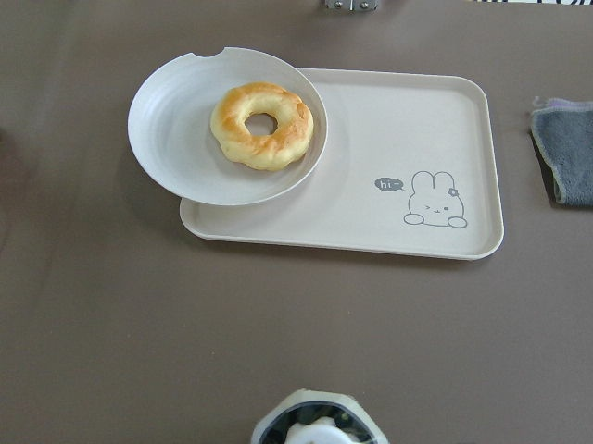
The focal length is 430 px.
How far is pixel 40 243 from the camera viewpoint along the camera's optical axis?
41.5 cm

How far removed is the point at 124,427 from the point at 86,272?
0.473ft

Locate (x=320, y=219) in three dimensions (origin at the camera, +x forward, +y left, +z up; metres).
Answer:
(0.416, -0.022, 0.001)

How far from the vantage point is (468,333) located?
366 mm

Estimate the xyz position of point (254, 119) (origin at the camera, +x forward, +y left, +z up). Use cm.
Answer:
(45.7, 4.6, 10.8)

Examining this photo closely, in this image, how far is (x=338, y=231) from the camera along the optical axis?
410mm

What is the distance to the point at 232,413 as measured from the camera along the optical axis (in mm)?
343

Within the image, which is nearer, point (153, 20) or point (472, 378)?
point (472, 378)

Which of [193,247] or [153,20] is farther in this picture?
[153,20]

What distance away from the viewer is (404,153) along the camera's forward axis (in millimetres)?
449

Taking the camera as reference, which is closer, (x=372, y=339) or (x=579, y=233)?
(x=372, y=339)

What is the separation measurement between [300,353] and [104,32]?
0.470m

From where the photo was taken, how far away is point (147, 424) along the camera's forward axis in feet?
1.120

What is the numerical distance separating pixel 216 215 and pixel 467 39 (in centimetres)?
37.3

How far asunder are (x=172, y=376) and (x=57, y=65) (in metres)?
0.407

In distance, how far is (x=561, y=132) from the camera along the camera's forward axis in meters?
0.445

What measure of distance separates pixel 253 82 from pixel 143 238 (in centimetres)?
19.6

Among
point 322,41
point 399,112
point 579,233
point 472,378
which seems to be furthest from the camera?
point 322,41

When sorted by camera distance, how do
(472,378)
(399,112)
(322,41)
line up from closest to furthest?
(472,378), (399,112), (322,41)

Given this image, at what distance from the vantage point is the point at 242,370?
35.8cm

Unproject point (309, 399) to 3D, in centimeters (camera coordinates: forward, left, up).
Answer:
(20.1, -0.5, -8.4)

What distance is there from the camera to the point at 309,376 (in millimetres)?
354

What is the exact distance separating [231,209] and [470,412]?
0.273 m
